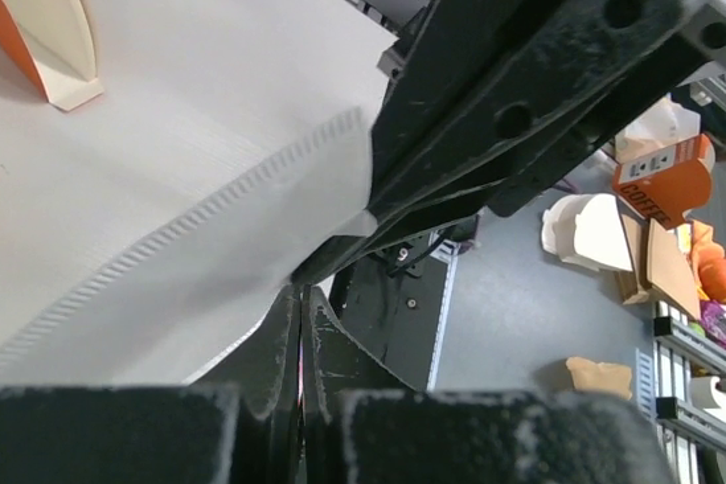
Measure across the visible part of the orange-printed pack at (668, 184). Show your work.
True size ~ 11.7 cm
Opposite edges: (656, 151), (683, 222)
Size in pixels = sqrt((683 - 656)**2 + (222 - 151)**2) = 76 px
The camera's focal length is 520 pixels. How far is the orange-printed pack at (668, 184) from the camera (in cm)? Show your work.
Distance from the camera = focal length * true size / size in pixels = 520 * 11.7 / 76 = 80.1 cm
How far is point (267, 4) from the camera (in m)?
0.614
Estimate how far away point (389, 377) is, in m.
0.083
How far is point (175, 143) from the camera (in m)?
0.499
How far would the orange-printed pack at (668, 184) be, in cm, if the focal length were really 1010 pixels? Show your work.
Distance from the camera = focal length * true size / size in pixels = 1010 * 11.7 / 76 = 155.5 cm
